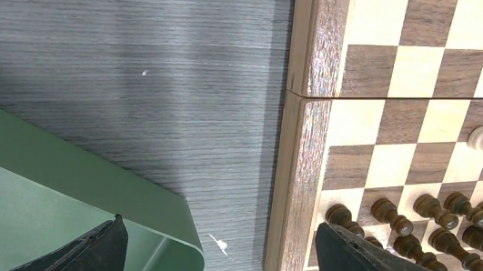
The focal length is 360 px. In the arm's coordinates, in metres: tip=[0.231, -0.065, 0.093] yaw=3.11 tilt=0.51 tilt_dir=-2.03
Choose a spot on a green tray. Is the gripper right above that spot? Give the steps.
Green tray: pixel (23, 191)
Where the gripper would land: (194, 162)
Gap right in the image ≈ -0.100 m
Gap up in the image ≈ -0.011 m
Image right, in the arm's axes = (cos(yaw), sin(yaw)) = (cos(3.11), sin(3.11)) = (-1.000, 0.032)
Image up, in the arm's axes = (-sin(yaw), cos(yaw)) = (-0.032, -1.000)
Move = gap right × image right + gap up × image up = -0.100 × (-1.000, 0.032) + (-0.011) × (-0.032, -1.000) = (0.100, 0.008) m
Goal = tip + move = (0.231, -0.065) + (0.100, 0.008) = (0.331, -0.057) m
Distance to move = √(0.100² + 0.008²) = 0.100 m
Lined up (within 0.02 m)? 0.100 ≥ 0.02, so no
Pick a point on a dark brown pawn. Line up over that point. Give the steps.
Dark brown pawn: pixel (385, 210)
Where the gripper would land: (194, 162)
Gap right in the image ≈ 0.121 m
Gap up in the image ≈ -0.033 m
Image right, in the arm's axes = (cos(yaw), sin(yaw)) = (cos(3.11), sin(3.11)) = (-1.000, 0.032)
Image up, in the arm's axes = (-sin(yaw), cos(yaw)) = (-0.032, -1.000)
Move = gap right × image right + gap up × image up = 0.121 × (-1.000, 0.032) + (-0.033) × (-0.032, -1.000) = (-0.120, 0.037) m
Goal = tip + move = (0.231, -0.065) + (-0.120, 0.037) = (0.111, -0.028) m
Distance to move = √((-0.120)² + 0.037²) = 0.126 m
Already lined up (within 0.02 m)? 0.126 ≥ 0.02, so no
